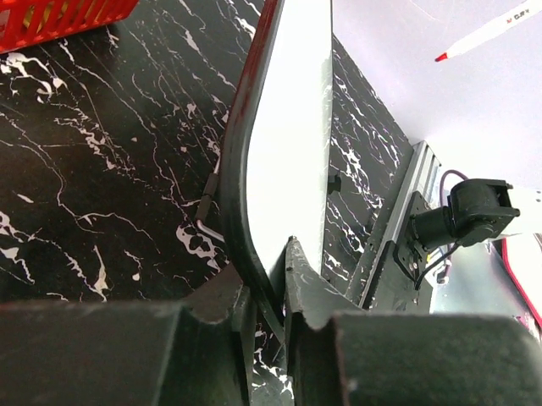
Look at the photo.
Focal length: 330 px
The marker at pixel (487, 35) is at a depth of 0.21m.
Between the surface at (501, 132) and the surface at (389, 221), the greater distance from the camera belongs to the surface at (501, 132).
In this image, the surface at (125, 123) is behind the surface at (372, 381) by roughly 0.27m.
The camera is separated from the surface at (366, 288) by 0.45m.
